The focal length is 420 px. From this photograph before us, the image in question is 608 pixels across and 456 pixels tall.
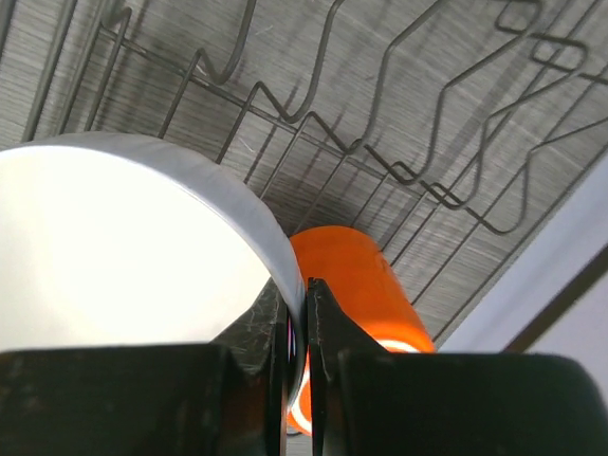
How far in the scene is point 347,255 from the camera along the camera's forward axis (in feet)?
0.741

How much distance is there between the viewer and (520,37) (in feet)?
0.773

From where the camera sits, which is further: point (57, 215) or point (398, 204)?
point (398, 204)

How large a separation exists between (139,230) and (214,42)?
10.9 centimetres

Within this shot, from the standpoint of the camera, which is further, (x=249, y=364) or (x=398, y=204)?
(x=398, y=204)

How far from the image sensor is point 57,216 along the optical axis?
0.457 ft

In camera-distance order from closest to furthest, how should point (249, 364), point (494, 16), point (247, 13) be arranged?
point (249, 364)
point (247, 13)
point (494, 16)

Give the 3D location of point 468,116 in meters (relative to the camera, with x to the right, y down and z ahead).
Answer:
(0.103, -0.069, 0.258)

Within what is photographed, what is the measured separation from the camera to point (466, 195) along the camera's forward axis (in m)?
0.289

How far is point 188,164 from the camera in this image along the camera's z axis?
110mm

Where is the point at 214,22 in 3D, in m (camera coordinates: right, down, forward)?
(-0.043, -0.099, 0.201)

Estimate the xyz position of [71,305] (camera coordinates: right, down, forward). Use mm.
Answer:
(-89, 30, 158)

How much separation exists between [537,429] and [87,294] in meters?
0.166

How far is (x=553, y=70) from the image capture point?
0.254m

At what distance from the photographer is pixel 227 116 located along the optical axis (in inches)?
8.89

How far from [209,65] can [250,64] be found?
0.020 metres

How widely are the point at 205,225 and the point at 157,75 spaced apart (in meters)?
0.104

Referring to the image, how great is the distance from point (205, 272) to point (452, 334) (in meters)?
0.283

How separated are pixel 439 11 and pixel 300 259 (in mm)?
153

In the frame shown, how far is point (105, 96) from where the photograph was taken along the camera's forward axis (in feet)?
0.681

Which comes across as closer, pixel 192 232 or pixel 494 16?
pixel 192 232

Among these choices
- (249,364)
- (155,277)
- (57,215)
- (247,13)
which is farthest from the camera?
(247,13)

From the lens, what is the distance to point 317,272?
21.3 centimetres
